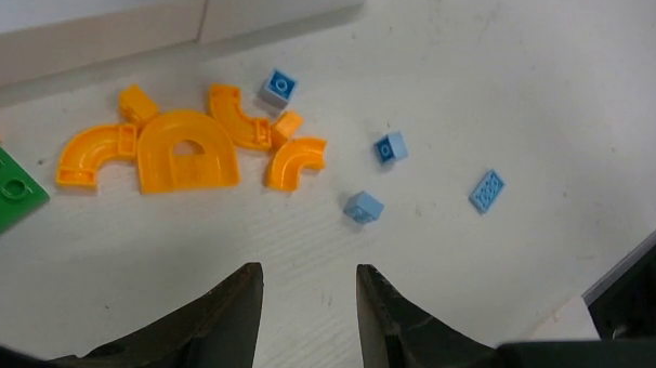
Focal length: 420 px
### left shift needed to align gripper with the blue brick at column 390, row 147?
no

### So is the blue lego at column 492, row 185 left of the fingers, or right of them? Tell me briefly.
Should be right.

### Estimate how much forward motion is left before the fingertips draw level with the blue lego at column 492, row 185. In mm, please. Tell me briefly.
The blue lego at column 492, row 185: 132 millimetres.

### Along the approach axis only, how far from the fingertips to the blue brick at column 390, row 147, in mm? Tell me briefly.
About 119 millimetres.

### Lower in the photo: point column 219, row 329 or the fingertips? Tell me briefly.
Point column 219, row 329 is lower in the photo.

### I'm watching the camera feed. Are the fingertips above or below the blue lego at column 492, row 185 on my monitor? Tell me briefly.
In the photo, the fingertips are below the blue lego at column 492, row 185.

